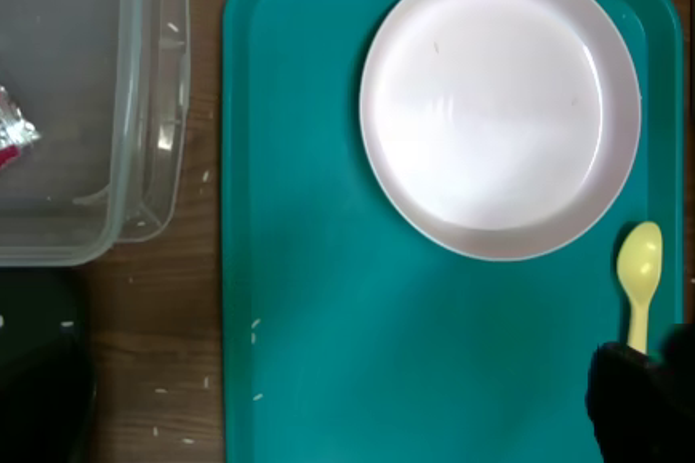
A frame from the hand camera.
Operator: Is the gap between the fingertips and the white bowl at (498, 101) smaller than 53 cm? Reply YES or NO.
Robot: YES
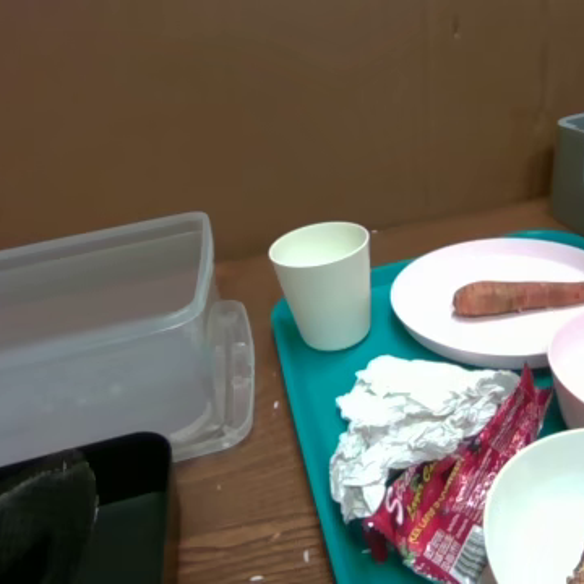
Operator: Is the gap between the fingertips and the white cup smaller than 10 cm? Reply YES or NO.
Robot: NO
